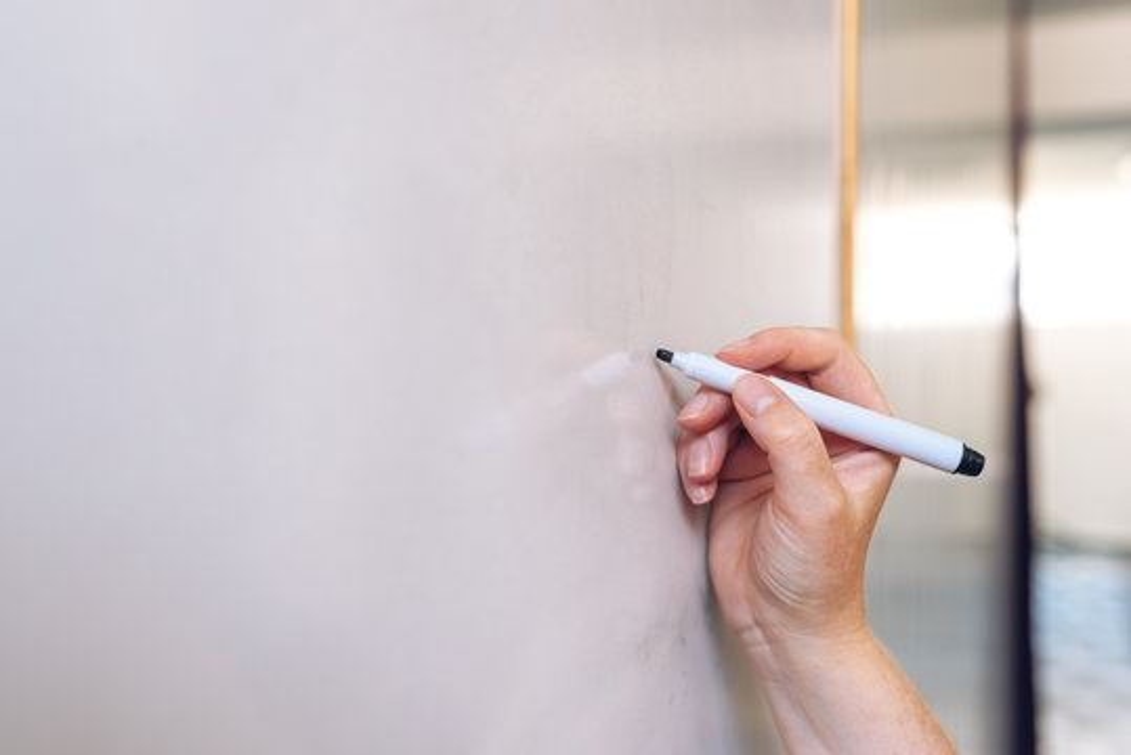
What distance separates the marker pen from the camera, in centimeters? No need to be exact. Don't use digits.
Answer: forty-six centimetres
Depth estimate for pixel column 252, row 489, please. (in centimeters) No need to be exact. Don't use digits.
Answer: twenty-nine centimetres
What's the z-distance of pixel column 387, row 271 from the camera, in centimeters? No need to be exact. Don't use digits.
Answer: thirty-two centimetres
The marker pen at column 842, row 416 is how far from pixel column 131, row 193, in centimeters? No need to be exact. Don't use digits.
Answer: twenty-eight centimetres
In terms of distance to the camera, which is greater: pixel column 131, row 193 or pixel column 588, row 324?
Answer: pixel column 588, row 324
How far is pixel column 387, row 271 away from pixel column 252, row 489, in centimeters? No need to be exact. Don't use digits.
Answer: seven centimetres
